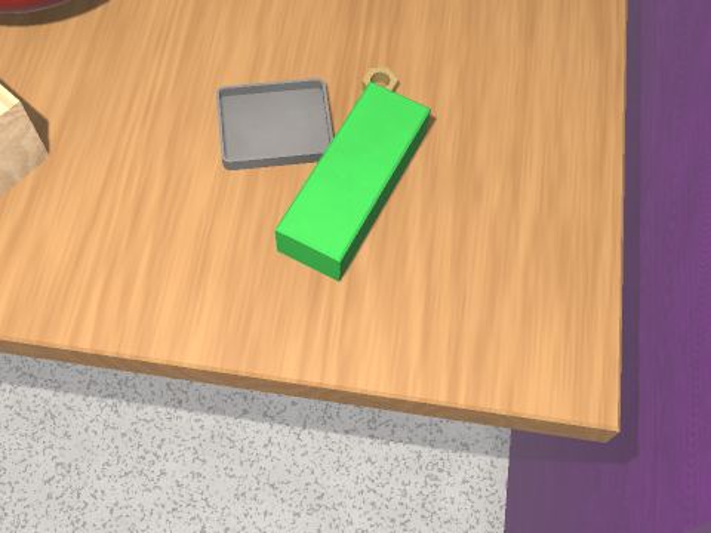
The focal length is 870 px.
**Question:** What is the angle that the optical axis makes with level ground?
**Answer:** 65°.

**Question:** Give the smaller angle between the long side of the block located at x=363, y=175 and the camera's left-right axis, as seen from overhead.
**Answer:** 62°.

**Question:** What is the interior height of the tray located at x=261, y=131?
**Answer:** 0.3 inches.

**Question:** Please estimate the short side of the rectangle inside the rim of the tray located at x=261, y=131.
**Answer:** 2.0 inches.

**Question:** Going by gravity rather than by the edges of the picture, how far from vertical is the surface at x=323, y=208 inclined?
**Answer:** 90°.

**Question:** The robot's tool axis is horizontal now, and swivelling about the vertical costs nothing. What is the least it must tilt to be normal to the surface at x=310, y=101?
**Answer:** 90°.

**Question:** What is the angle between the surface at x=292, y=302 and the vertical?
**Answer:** 90°.

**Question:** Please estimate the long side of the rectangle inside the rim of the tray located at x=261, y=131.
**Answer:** 2.5 inches.

